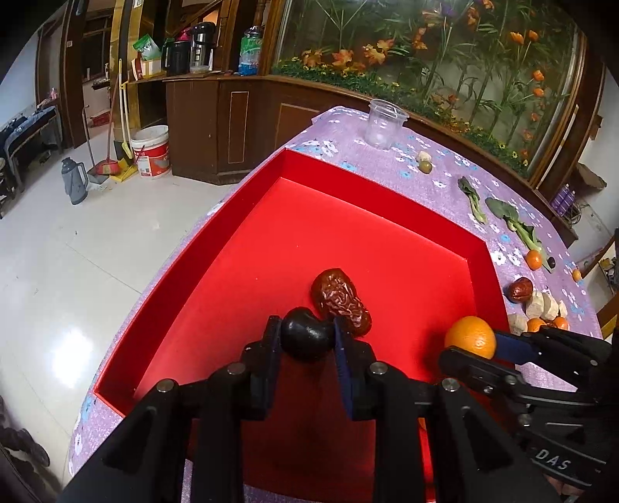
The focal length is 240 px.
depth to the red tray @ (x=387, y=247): 0.20m
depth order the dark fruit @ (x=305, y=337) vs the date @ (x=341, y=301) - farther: the date
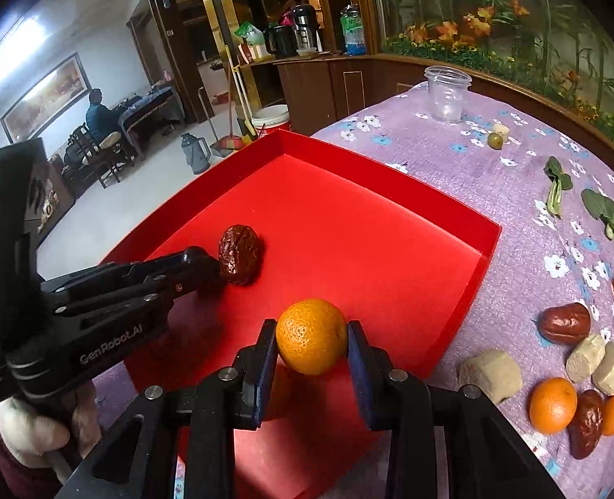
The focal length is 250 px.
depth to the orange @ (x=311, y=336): 0.10m
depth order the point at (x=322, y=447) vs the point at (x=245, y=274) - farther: the point at (x=245, y=274)
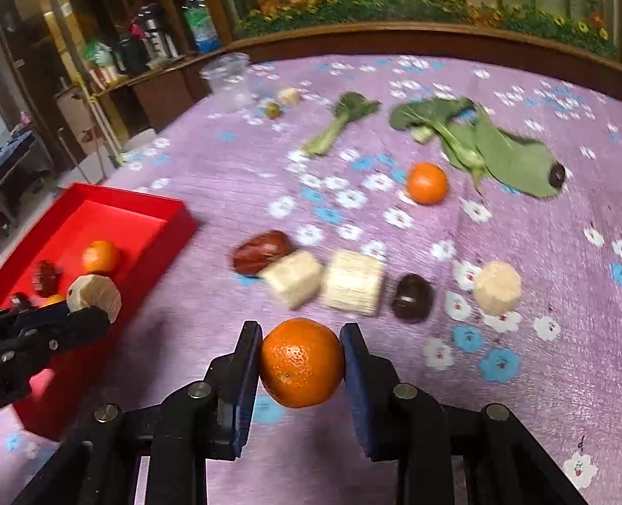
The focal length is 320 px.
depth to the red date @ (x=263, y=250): 0.21m
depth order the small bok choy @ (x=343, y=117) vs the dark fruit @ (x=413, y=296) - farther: the small bok choy
